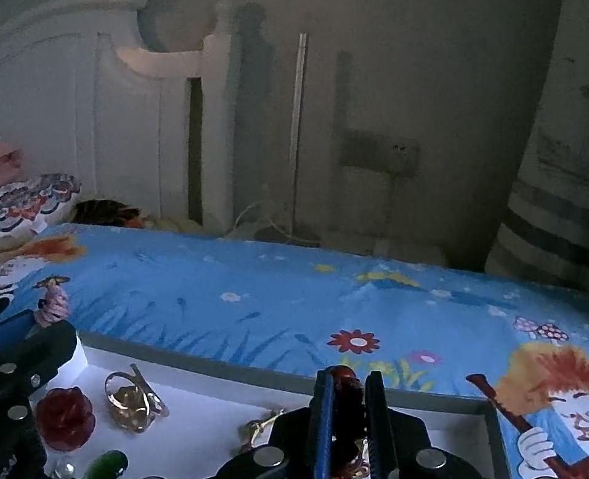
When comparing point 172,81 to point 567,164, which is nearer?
point 567,164

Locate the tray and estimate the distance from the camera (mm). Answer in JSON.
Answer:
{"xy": [197, 452], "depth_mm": 192}

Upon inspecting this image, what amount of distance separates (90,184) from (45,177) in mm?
216

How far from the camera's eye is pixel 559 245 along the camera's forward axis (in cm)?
49.8

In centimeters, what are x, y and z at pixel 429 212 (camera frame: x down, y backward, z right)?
(-7.0, -86.6, 31.7)

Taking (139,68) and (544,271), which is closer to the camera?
(544,271)

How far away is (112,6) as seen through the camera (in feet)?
2.691

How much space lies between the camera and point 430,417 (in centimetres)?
20.3

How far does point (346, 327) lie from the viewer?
32.0 cm

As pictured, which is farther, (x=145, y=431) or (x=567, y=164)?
(x=567, y=164)

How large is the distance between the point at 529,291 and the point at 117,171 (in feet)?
3.391

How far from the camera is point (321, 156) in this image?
0.886 m

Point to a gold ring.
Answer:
[129,396]

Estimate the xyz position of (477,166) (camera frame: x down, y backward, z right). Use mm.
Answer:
(-180, -799, 416)

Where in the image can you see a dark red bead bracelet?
(346, 421)

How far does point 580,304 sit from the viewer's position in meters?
0.368

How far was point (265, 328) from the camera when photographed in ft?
1.037

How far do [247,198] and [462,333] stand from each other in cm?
72.2

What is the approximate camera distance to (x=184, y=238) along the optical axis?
1.549ft

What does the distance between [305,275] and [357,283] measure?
0.182 feet
